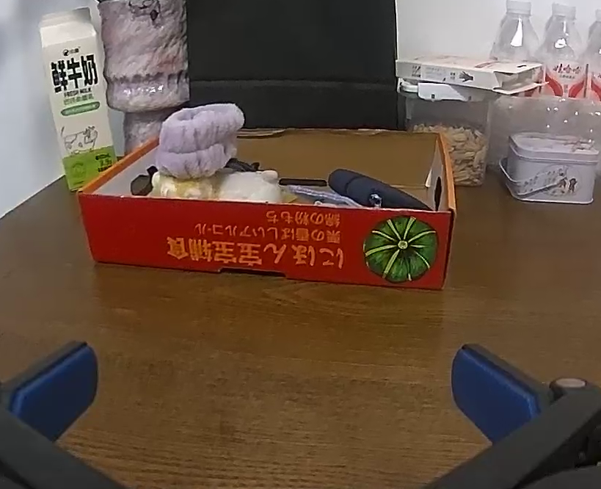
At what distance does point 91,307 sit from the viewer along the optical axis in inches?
16.80

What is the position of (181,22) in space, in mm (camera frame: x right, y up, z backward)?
(-146, 274, -625)

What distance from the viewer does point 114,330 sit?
1.307 feet

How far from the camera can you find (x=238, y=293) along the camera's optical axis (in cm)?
44.2

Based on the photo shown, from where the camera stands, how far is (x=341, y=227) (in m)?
0.421

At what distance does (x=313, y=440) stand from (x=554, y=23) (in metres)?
0.584

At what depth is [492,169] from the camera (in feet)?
2.175

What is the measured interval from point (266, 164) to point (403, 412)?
15.85 inches

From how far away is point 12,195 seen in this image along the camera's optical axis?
91.2 cm

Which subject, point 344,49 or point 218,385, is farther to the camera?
point 344,49

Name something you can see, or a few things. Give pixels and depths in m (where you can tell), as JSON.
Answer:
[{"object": "pale soft toy", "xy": [235, 188]}, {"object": "red cardboard box", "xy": [268, 251], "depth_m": 0.445}, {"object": "purple towelling band", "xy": [199, 137]}]

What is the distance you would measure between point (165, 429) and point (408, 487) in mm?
144

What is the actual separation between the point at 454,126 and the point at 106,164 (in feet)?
1.442

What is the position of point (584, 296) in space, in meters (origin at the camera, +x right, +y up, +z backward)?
(0.237, -0.045, -0.411)

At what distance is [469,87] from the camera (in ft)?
1.833

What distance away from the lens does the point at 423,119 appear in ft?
2.014

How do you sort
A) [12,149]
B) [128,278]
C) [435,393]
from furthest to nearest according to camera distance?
1. [12,149]
2. [128,278]
3. [435,393]
